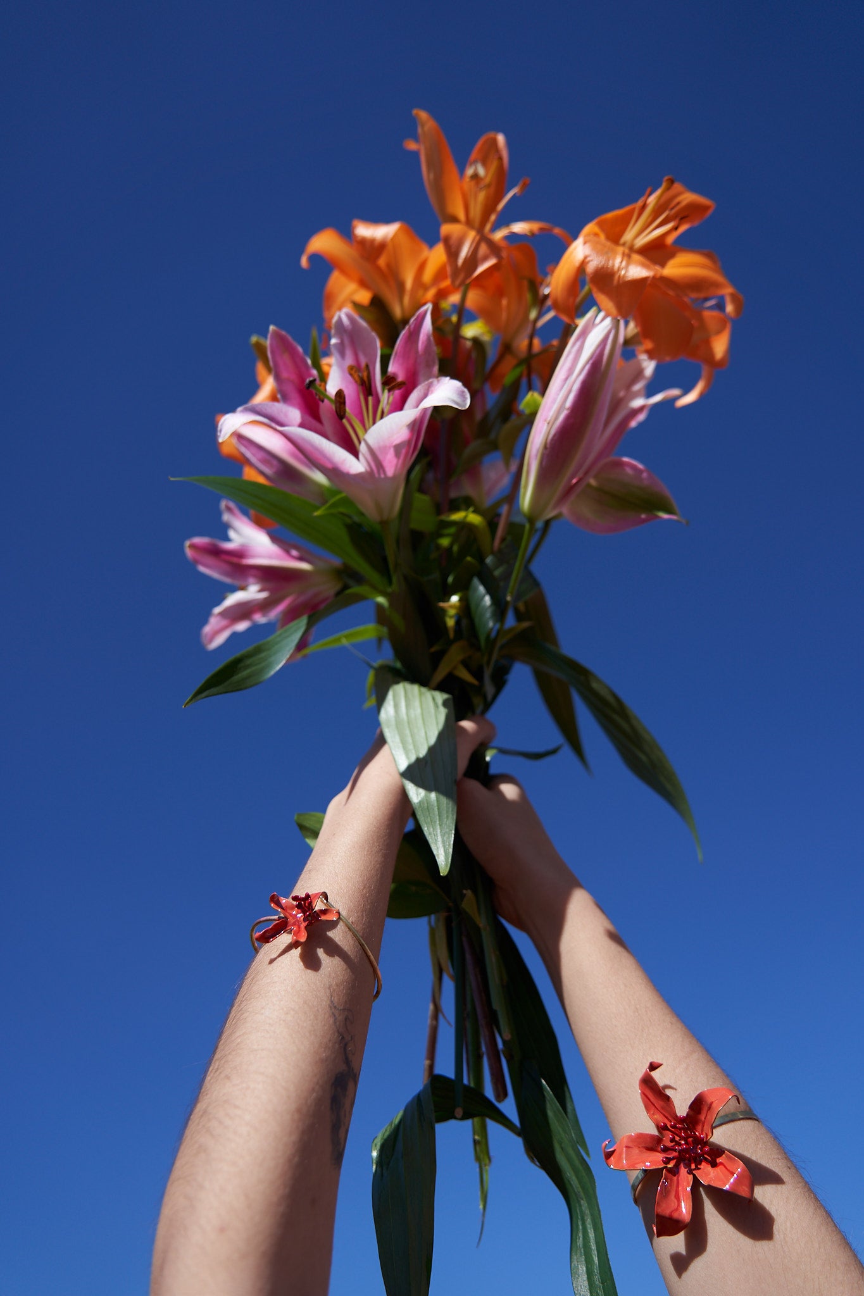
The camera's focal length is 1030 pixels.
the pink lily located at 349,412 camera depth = 612 millimetres.
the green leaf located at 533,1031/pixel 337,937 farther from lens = The green leaf located at 533,1031.
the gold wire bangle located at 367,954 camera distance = 467 millimetres.
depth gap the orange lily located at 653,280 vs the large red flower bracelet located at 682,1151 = 170 millimetres.
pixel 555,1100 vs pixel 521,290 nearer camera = Pixel 555,1100.
